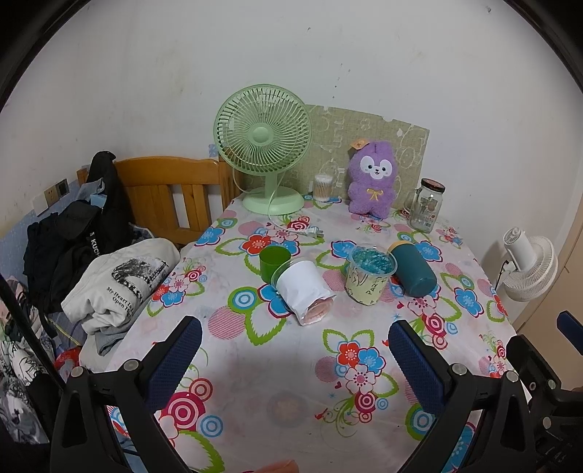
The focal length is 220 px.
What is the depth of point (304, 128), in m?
0.431
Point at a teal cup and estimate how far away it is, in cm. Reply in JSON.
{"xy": [414, 269], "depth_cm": 35.2}
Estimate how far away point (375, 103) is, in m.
0.508
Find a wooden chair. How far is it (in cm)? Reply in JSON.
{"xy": [171, 197], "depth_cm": 77.1}
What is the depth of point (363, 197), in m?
0.582
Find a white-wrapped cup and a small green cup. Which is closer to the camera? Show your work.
White-wrapped cup: at (304, 291), depth ≈ 29.3 cm
Small green cup: at (274, 260), depth ≈ 38.0 cm
Comparison: 29.3 < 38.0
Answer: white-wrapped cup
